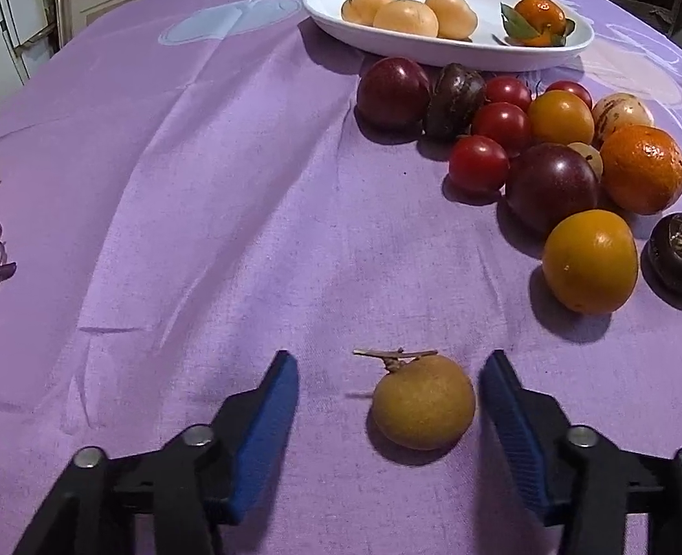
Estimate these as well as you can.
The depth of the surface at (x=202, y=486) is 0.07 metres.
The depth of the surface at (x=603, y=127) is 0.18 metres.
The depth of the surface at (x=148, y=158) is 0.21 metres.
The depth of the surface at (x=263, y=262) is 0.16 metres.
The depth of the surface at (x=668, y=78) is 0.28 metres.
